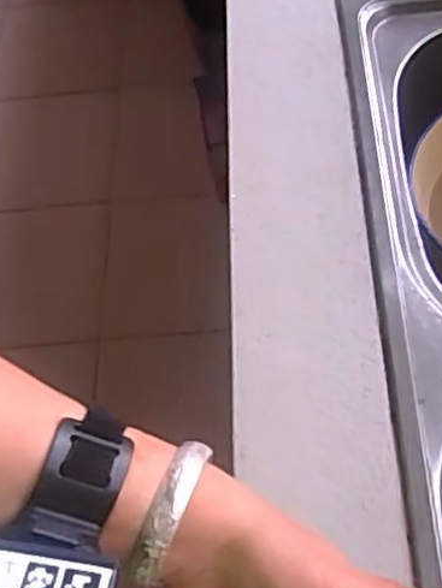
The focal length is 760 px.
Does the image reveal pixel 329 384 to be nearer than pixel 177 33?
Yes

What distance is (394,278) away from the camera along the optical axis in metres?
0.61

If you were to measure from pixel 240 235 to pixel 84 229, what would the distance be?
1.00 metres

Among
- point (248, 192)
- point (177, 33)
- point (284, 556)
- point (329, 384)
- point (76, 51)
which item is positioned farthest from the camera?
point (76, 51)

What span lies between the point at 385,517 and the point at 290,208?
26.8cm

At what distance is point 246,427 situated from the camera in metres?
0.58

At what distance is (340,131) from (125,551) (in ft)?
1.45

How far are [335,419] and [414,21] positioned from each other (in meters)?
0.43

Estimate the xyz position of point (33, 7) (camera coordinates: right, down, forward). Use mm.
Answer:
(-459, -706, 1875)

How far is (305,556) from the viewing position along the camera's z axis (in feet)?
1.18

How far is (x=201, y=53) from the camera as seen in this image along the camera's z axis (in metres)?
1.50

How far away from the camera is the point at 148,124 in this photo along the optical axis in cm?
162.1

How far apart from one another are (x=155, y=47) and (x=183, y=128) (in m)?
0.21

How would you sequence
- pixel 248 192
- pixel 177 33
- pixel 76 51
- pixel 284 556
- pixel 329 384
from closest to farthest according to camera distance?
pixel 284 556 → pixel 329 384 → pixel 248 192 → pixel 177 33 → pixel 76 51

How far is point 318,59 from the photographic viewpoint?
2.375ft

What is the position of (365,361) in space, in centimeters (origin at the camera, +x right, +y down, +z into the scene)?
(11.2, 5.2, 58.5)

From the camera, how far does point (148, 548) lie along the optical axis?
14.25 inches

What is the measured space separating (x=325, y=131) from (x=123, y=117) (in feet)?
3.42

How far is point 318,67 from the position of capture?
2.363ft

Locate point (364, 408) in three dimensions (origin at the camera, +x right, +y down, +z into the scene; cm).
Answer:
(10.8, 8.5, 56.9)

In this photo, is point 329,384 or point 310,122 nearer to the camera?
point 329,384

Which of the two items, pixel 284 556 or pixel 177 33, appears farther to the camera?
pixel 177 33

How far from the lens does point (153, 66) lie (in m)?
1.62
